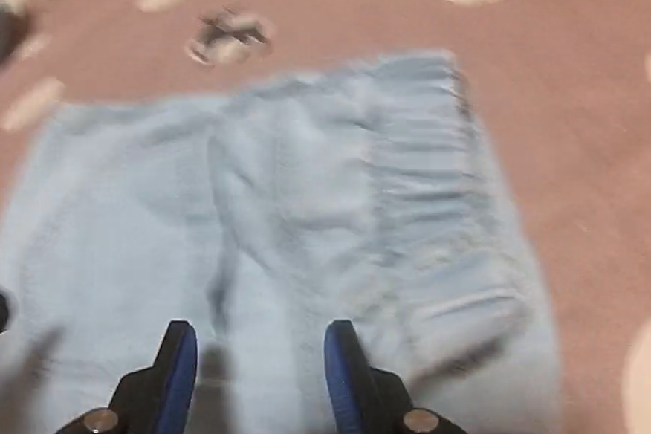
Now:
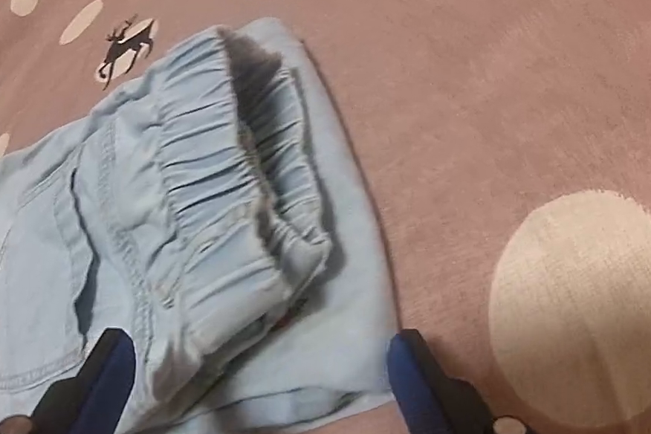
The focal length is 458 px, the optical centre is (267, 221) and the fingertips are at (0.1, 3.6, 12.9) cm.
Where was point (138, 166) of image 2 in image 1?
[340, 160]
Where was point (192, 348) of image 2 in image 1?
[409, 365]
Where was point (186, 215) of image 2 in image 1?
[399, 228]
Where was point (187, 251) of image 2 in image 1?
[401, 265]
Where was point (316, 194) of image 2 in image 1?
[506, 249]
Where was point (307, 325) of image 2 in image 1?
[488, 375]
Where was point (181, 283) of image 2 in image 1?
[398, 296]
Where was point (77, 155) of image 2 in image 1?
[220, 129]
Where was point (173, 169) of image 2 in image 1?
[390, 176]
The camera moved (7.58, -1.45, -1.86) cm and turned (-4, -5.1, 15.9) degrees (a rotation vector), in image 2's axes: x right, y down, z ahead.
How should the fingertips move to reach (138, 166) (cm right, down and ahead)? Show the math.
Match in image 1: (340, 160)
Lens distortion: small
Corrected for the turn = (340, 160) rotated by (4, 5.1, -15.9) degrees = (359, 102)
Parallax in x = 359 - 138 = 221 px
Pixels from centre = 359 - 267 = 92 px
Depth = (focal length * move right - pixels from centre * move ahead) / parallax = (458 * 7.58 - 92 * (-1.86)) / 221 = (3471.64 - (-171.12)) / 221 = 3642.76 / 221 = 16.5 cm
Right of the camera ≈ -4.8 cm
Down from the camera ≈ -2.1 cm
Offset = (right, down, depth) - fingertips = (-4.8, -2.1, 16.5) - (0.1, 3.6, 12.9) = (-4.9, -5.7, 3.6) cm
Between the fingers? no
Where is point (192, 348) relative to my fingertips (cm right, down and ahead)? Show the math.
Match in image 1: (409, 365)
Lens distortion: significant, but it mostly cancels in the depth
Corrected for the turn = (409, 365) rotated by (4, 5.1, -15.9) degrees = (483, 285)
Parallax in x = 483 - 192 = 291 px
Pixels from centre = 483 - 267 = 216 px
Depth = (focal length * move right - pixels from centre * move ahead) / parallax = (458 * 7.58 - 216 * (-1.86)) / 291 = (3471.64 - (-401.76)) / 291 = 3873.4 / 291 = 13.3 cm
Right of the camera ≈ -2.3 cm
Down from the camera ≈ 3.8 cm
Offset = (right, down, depth) - fingertips = (-2.3, 3.8, 13.3) - (0.1, 3.6, 12.9) = (-2.4, 0.2, 0.4) cm
Between the fingers? maybe
